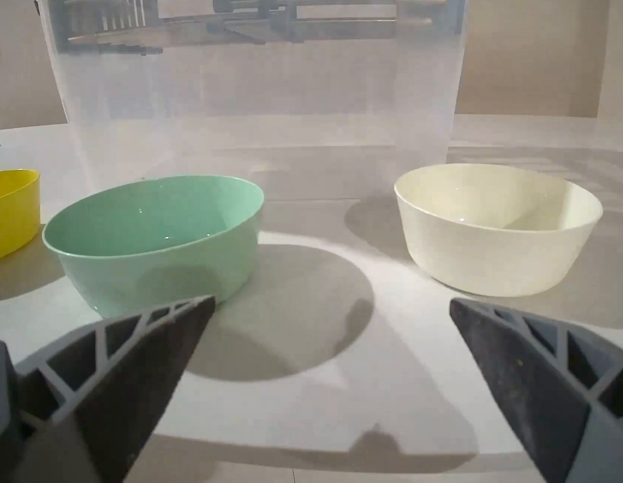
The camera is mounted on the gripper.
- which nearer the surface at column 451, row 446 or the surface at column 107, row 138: The surface at column 451, row 446
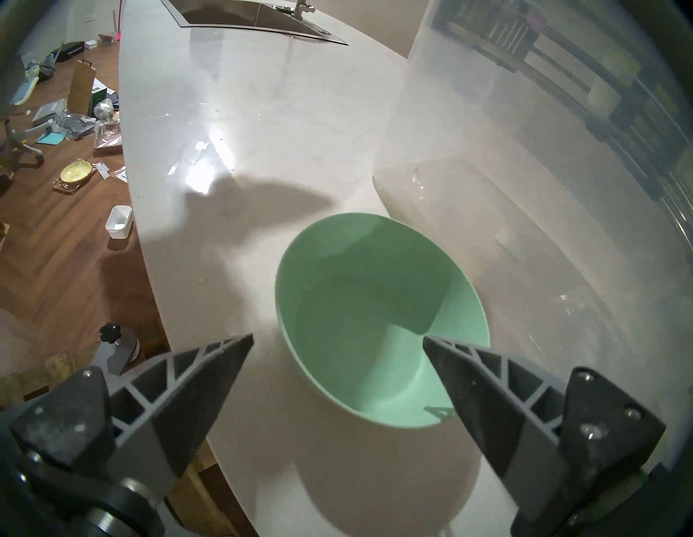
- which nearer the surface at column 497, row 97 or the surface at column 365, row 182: The surface at column 497, row 97
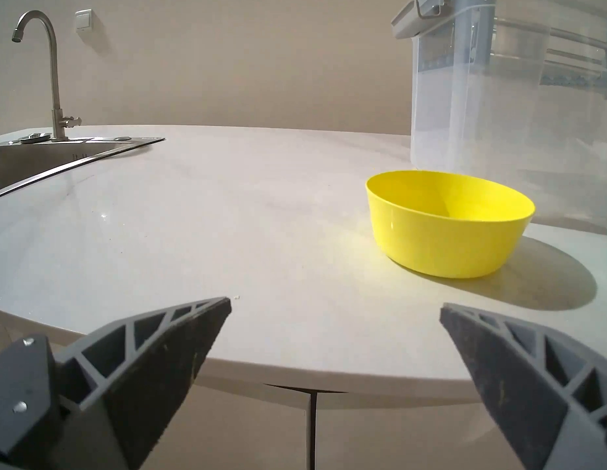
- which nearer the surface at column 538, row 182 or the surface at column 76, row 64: The surface at column 538, row 182
